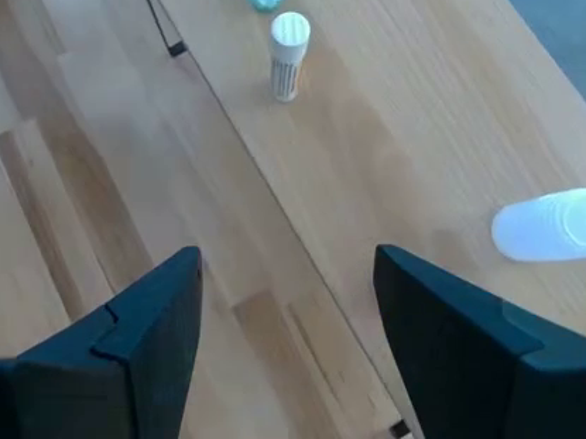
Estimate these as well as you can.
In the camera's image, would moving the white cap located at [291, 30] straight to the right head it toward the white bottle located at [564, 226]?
yes

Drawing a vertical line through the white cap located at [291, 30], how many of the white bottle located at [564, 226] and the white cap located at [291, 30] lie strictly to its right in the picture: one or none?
one

